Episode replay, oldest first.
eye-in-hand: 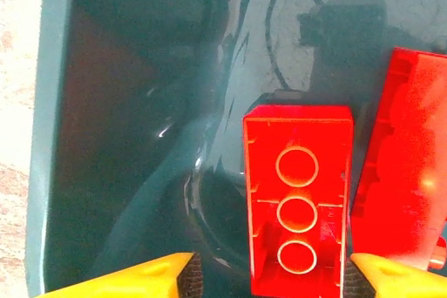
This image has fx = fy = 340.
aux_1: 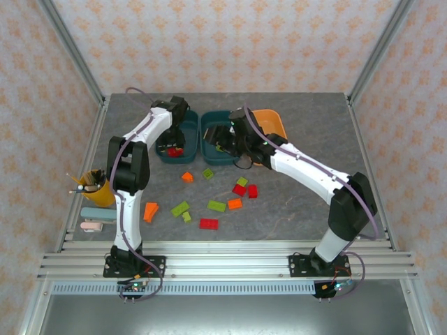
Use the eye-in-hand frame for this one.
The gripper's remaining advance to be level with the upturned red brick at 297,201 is 19 millimetres.
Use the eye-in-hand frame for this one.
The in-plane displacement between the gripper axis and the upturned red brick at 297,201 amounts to 8 millimetres to the right and 9 millimetres up.
